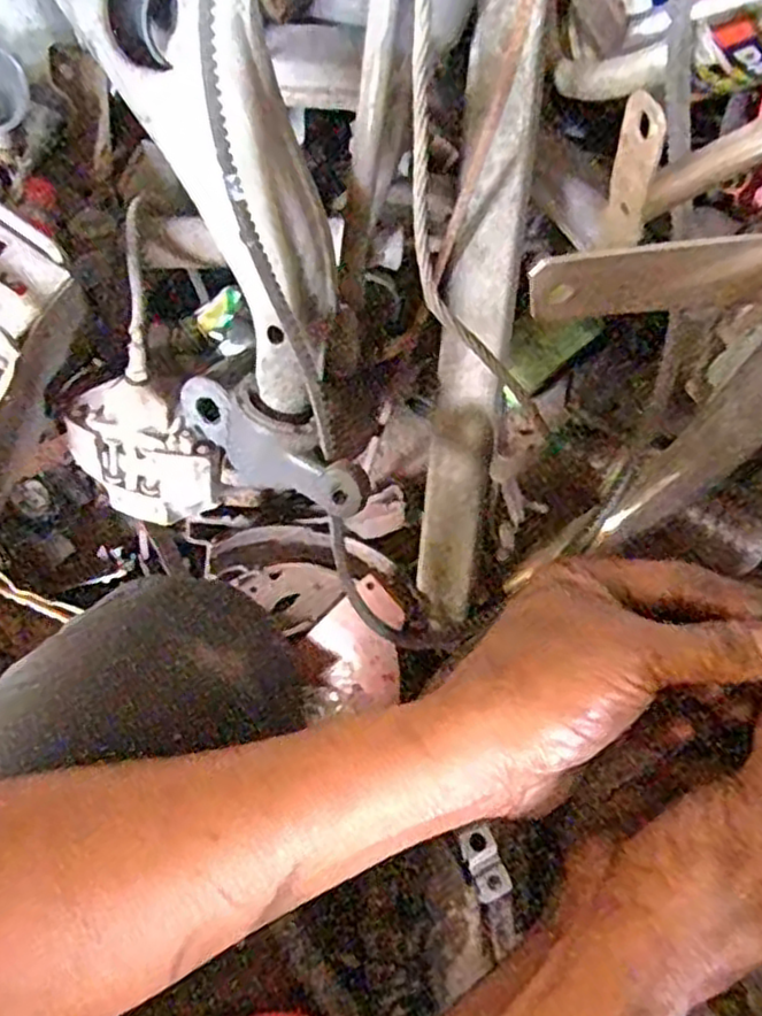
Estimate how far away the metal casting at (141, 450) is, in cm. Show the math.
Edges: (83, 394), (199, 515)
Physical span ≈ 13.5 cm
Span in pixels = √((199 − 83)² + (515 − 394)²) = 168 px
Focal length ≈ 790 px
Depth = focal length × physical span / span in pixels = 790 × 13.5 / 168 = 63.5 cm
